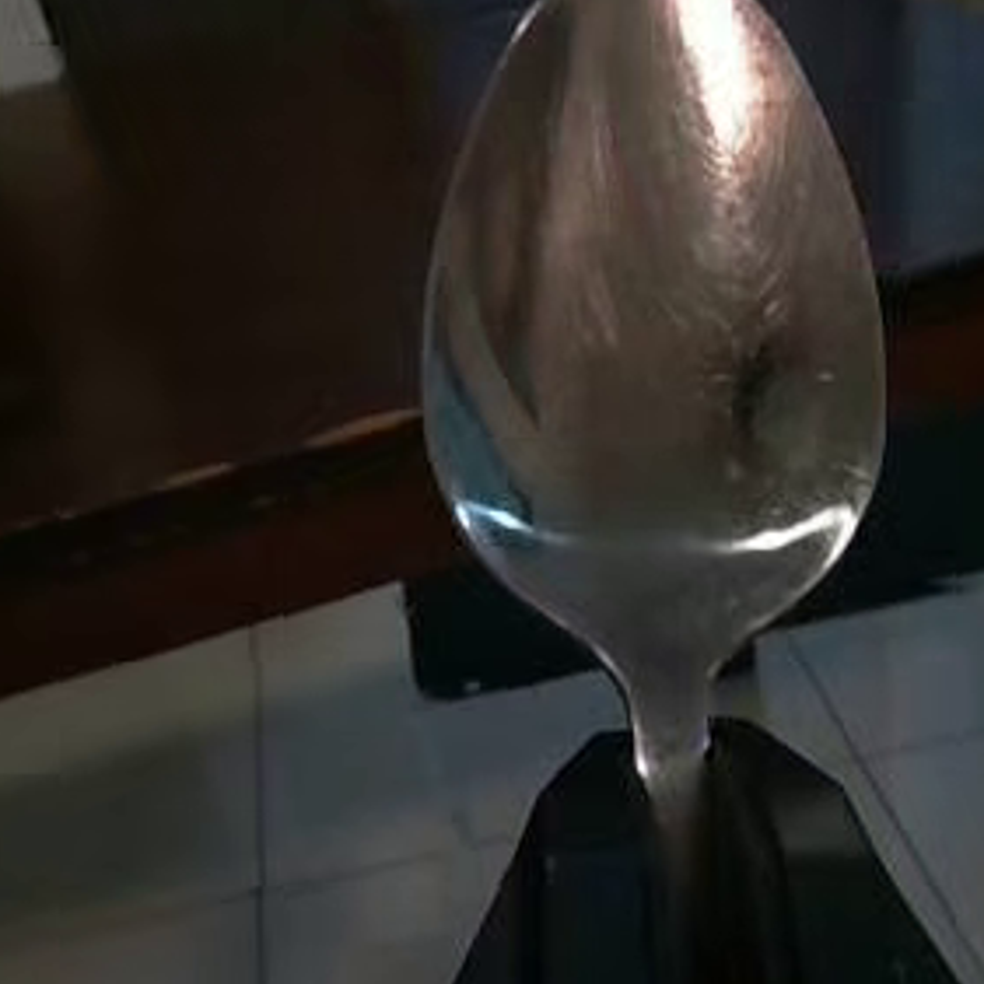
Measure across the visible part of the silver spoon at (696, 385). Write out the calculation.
Physical size ≈ 3.9 cm
Opposite edges: (421, 385), (884, 385)
Size in the image = 884 − 421 = 463 px
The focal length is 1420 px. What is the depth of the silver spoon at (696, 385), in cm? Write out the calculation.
Depth = focal length × physical size ÷ size in the image = 1420 × 3.9 ÷ 463 = 12.0 cm
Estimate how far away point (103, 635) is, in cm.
44.1
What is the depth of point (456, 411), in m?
0.121
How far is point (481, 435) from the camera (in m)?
0.118
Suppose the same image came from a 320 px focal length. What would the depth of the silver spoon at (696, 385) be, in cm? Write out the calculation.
Depth = focal length × physical size ÷ size in the image = 320 × 3.9 ÷ 463 = 2.7 cm
